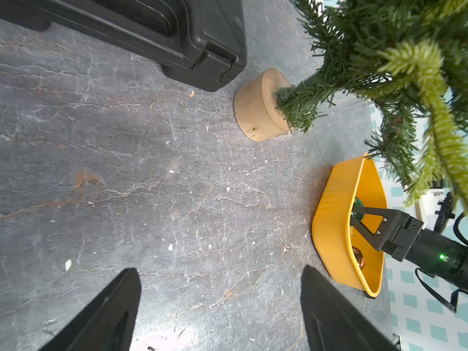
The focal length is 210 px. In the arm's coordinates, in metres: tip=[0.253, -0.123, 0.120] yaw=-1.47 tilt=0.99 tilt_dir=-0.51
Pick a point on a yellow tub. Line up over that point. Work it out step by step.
Yellow tub: at (353, 180)
Where the gripper would land: (132, 274)
Error right in the image ≈ 0.368 m
Error up in the image ≈ 0.131 m
Image right, in the arm's axes = (cos(yaw), sin(yaw)) = (cos(-1.47), sin(-1.47)) = (0.101, -0.995)
Image up, in the arm's axes = (-sin(yaw), cos(yaw)) = (0.995, 0.101)
Move = error right × image right + error up × image up = 0.368 × (0.101, -0.995) + 0.131 × (0.995, 0.101) = (0.168, -0.353) m
Goal = tip + move = (0.253, -0.123) + (0.168, -0.353) = (0.421, -0.476) m
Length of the move = √(0.168² + (-0.353)²) = 0.391 m
Lined up to begin with (within 0.02 m)? 0.391 ≥ 0.02, so no
